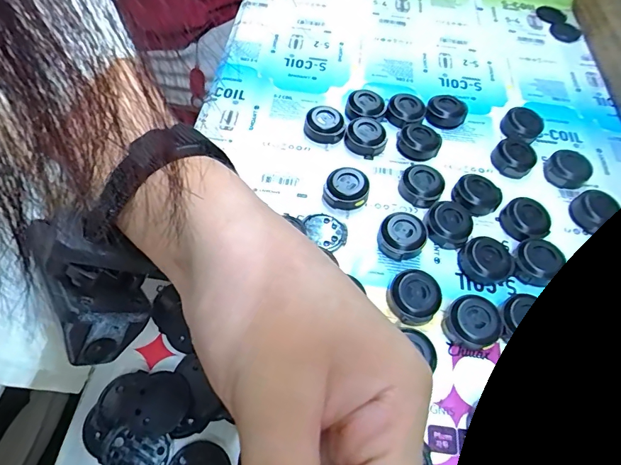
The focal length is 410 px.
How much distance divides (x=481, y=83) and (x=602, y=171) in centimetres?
12.2

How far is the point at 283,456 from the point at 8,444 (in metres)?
0.212

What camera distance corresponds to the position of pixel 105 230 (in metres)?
0.162

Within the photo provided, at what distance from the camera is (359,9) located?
0.417 metres

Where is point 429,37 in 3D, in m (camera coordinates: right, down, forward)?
(0.113, -0.186, 0.391)

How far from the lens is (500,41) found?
1.321 ft

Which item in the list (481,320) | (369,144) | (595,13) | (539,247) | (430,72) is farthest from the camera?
(595,13)

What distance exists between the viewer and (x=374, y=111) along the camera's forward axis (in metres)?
0.317

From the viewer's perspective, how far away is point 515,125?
0.318 meters

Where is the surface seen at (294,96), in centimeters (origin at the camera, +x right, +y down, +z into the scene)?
(-1.3, -11.1, 33.3)

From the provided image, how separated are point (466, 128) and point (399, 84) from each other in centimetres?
7.1

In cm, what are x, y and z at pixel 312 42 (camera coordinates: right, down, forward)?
(0.2, -17.4, 37.7)

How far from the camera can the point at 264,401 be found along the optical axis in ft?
0.302

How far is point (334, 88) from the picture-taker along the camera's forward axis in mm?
343

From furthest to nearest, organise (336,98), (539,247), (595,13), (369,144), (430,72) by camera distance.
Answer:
(595,13) > (430,72) > (336,98) > (369,144) > (539,247)

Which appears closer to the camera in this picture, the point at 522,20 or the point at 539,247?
the point at 539,247

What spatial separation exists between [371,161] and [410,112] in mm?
56

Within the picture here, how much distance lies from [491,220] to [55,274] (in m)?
0.256

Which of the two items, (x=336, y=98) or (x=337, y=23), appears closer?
(x=336, y=98)

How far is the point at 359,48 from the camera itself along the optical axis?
0.367 meters

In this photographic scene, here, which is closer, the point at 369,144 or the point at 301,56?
the point at 369,144

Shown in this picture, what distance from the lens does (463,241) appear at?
260 millimetres

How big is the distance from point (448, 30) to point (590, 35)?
0.141 m
